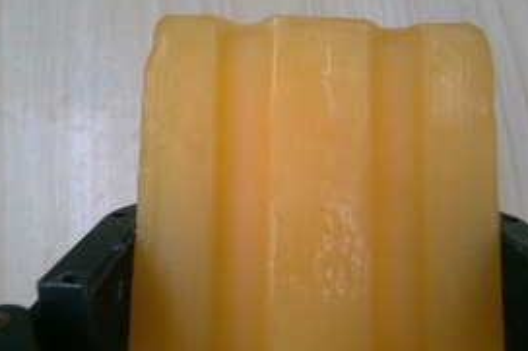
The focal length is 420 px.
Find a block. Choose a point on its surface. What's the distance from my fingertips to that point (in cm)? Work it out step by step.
Where the fingertips would meet: at (298, 220), depth ≈ 11.2 cm
Block: at (311, 204), depth ≈ 7.4 cm
Forward = object depth - fingertip depth = 7.4 - 11.2 = -3.8 cm
Right of the fingertips ≈ -0.1 cm
Down from the fingertips ≈ -0.5 cm
Straight-line distance = √(forward² + right² + down²) = √((-3.8)² + (-0.1)² + (-0.5)²) = 3.8 cm
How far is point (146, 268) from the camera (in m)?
0.075
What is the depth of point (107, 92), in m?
0.215
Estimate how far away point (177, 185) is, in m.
0.075
